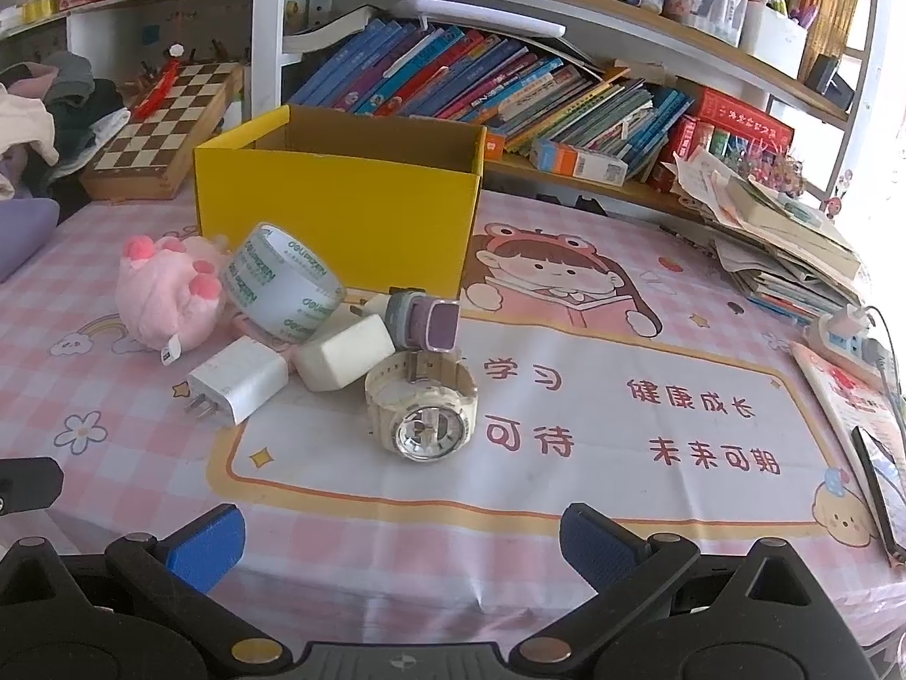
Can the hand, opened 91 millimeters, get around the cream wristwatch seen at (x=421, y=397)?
Yes.
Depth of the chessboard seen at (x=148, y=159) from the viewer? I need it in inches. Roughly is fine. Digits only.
20
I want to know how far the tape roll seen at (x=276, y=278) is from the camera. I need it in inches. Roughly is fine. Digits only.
12
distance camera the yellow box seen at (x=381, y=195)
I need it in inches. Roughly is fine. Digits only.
14
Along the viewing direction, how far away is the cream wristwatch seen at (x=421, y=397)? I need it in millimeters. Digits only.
261
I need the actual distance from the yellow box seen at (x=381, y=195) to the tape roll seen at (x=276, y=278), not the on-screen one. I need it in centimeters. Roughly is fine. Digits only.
12
